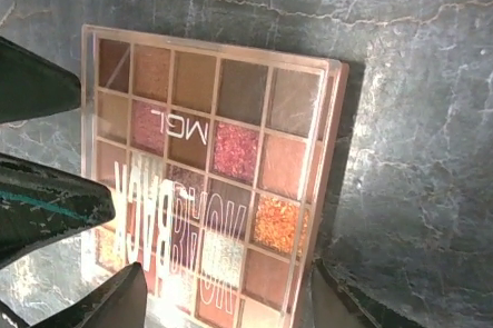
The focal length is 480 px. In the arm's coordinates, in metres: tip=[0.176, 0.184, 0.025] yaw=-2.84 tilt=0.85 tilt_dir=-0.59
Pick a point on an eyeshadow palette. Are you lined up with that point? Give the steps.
Eyeshadow palette: at (210, 116)
Where the gripper would land if it went straight down: (253, 261)
Offset right in the picture ≈ -0.017 m
Offset up in the picture ≈ 0.047 m
Picture right, in the arm's axes = (cos(yaw), sin(yaw)) = (cos(-2.84), sin(-2.84)) = (-0.955, -0.297)
Picture up, in the arm's axes = (-sin(yaw), cos(yaw)) = (0.297, -0.955)
Move = offset right * picture right + offset up * picture up = -0.017 * (-0.955, -0.297) + 0.047 * (0.297, -0.955) = (0.030, -0.040) m
Goal = tip + move = (0.176, 0.184) + (0.030, -0.040) = (0.206, 0.144) m
Distance to move = sqrt(0.030^2 + (-0.040)^2) = 0.050 m
Lined up (within 0.02 m)? 0.050 >= 0.02, so no
